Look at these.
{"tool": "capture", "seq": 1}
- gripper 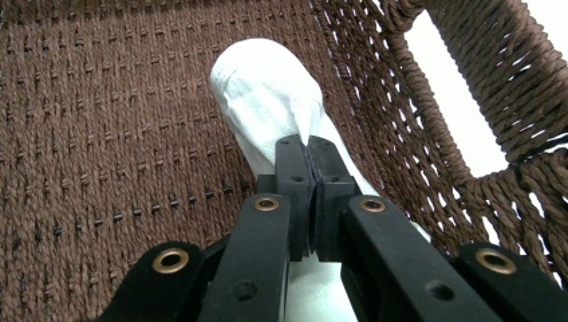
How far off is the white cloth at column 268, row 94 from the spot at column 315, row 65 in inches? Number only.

4.1

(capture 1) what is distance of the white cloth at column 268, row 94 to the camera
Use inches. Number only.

4.9

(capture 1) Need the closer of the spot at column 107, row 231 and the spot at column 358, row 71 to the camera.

spot at column 107, row 231

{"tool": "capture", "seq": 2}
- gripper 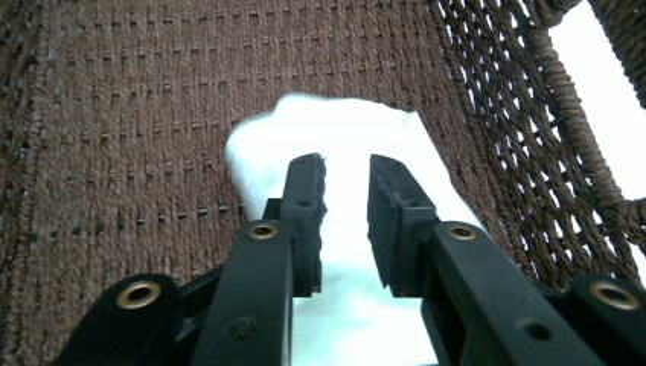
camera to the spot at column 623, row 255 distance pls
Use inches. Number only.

4.9

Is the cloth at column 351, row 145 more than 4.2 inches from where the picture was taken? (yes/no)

yes

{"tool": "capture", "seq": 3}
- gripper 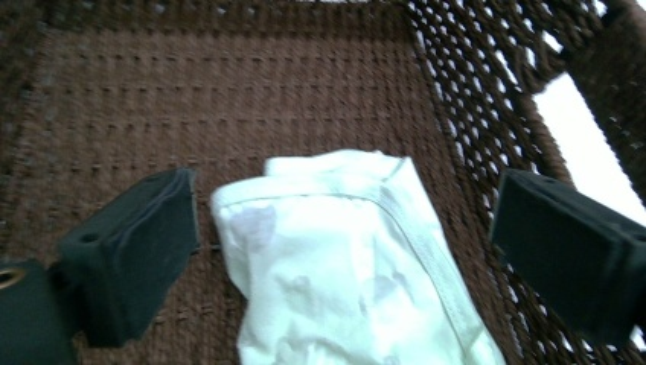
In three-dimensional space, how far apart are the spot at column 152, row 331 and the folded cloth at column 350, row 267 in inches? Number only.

3.8

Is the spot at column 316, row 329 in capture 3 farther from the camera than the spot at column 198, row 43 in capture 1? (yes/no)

no

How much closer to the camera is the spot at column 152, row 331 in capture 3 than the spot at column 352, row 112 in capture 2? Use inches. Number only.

1.2

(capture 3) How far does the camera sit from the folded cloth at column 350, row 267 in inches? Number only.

6.1

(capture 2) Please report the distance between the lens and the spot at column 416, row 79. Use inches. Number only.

8.3

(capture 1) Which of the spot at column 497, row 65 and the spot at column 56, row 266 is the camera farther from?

spot at column 56, row 266

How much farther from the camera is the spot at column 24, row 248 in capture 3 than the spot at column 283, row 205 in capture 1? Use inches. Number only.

3.1

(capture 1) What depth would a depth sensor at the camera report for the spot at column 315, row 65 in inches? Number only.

8.5

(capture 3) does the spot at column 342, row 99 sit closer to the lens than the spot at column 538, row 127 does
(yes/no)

no

